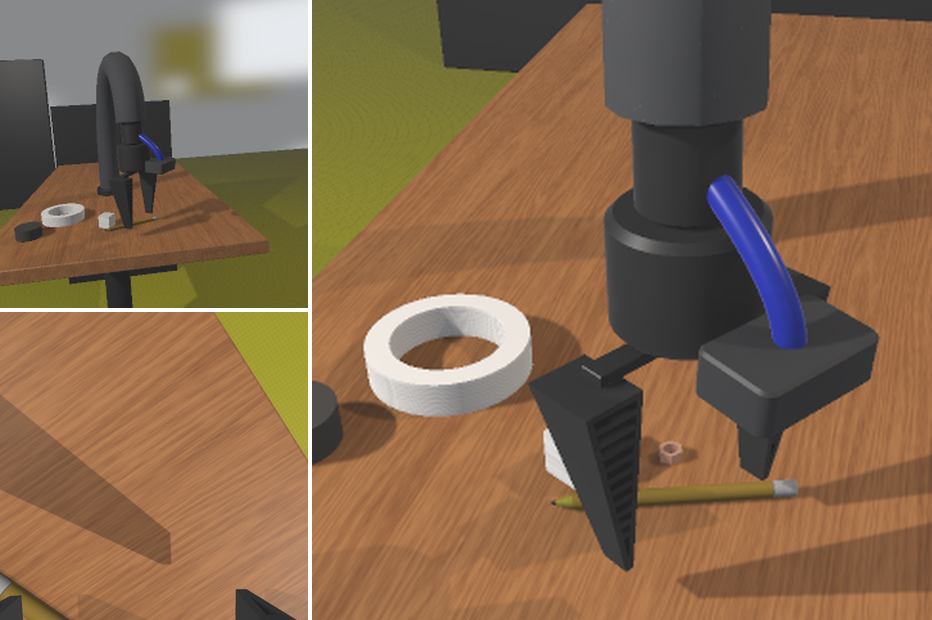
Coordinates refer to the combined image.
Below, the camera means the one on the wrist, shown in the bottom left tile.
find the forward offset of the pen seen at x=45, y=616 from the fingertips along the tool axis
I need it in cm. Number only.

1.7

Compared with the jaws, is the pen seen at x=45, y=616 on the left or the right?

left

